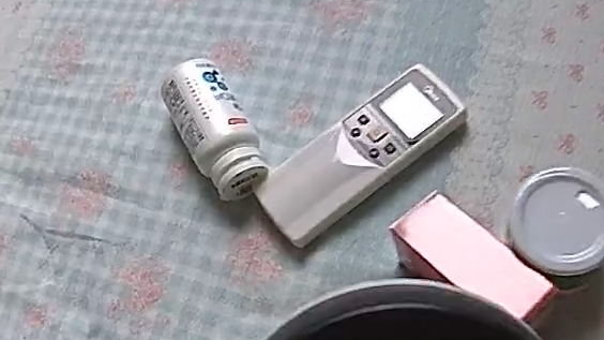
> Hey, how wide's the white bottle?
about 0.048 m
> Depth to the white bottle, please.
about 0.445 m
